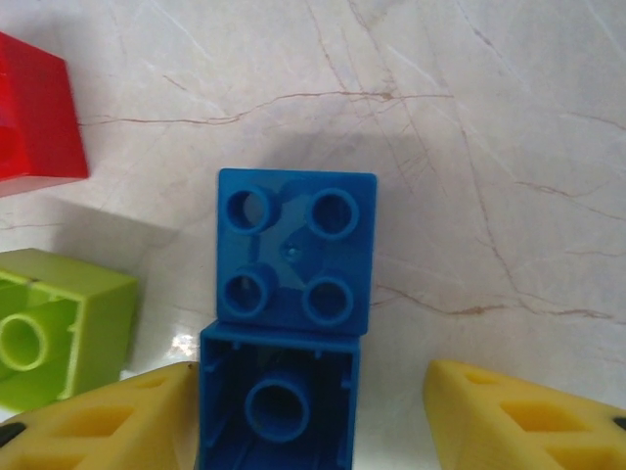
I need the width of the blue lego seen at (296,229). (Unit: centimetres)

3.1

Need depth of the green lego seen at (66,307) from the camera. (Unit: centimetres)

8.9

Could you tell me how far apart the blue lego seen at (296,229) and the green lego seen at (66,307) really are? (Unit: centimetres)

5.9

